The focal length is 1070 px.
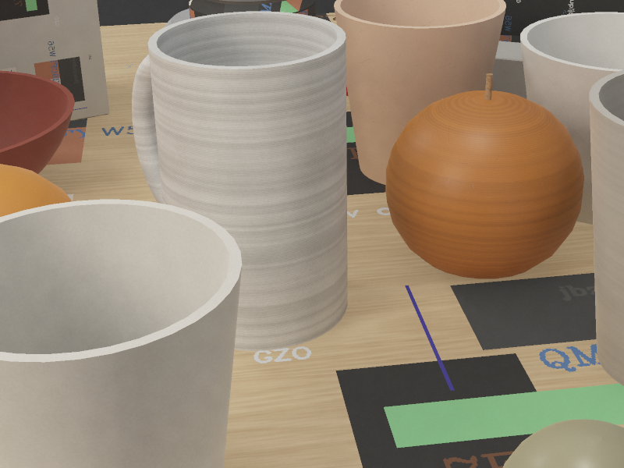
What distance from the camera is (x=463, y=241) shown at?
1.328 feet

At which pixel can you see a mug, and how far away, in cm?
(256, 157), 36.0 cm

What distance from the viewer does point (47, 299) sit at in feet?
0.980

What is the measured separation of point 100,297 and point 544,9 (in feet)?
1.173

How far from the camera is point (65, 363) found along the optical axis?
0.226 meters

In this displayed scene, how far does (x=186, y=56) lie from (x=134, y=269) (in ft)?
0.415

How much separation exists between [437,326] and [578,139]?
114 mm

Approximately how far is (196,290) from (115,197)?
238 mm

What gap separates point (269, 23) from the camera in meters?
0.406

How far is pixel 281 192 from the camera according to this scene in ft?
1.207

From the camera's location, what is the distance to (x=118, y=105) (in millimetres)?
633

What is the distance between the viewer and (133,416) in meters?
0.240

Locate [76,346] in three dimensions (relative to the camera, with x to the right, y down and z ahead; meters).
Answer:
(-0.068, 0.032, 0.306)

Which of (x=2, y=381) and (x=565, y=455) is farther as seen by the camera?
(x=565, y=455)

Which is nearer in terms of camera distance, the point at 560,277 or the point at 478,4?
the point at 560,277

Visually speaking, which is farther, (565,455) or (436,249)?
(436,249)

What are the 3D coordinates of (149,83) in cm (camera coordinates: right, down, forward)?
(-6.5, -6.0, 42.4)

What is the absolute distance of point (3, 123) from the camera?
1.834 feet

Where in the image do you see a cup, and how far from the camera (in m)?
(411, 63), 0.481 m
